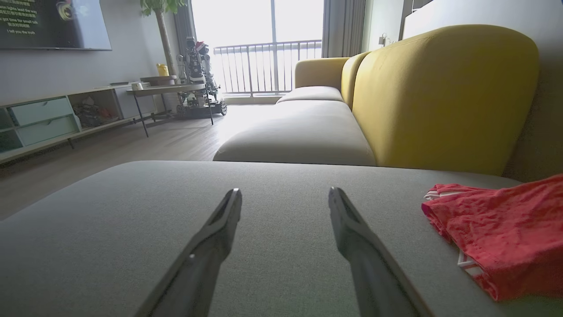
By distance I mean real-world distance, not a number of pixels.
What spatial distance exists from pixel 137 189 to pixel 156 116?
2.985 metres

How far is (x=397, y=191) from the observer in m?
0.382

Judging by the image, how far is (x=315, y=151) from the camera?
27.66 inches

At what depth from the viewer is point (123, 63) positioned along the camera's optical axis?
2.650 m

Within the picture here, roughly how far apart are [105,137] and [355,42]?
11.723 ft

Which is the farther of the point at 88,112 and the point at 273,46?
the point at 273,46

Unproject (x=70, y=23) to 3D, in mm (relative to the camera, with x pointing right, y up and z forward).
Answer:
(-2094, 1513, 2007)

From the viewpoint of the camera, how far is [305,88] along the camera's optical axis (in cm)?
240.9

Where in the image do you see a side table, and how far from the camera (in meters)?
[170, 89], 2.391 meters

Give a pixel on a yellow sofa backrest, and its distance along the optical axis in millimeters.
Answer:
(440,97), 524 millimeters

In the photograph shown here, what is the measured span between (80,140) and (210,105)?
1.504 meters

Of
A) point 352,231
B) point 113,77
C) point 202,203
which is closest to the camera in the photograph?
point 352,231

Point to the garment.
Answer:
[506, 234]

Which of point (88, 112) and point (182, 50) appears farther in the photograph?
point (182, 50)

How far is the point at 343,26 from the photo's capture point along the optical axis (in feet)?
10.601

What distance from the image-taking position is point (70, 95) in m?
1.982

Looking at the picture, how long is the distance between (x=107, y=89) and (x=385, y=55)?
2.619m

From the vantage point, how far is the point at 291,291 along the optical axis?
0.226m

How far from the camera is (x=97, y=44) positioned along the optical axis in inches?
90.14

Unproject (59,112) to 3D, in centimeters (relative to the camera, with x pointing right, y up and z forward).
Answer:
(-186.3, 52.7, 173.5)
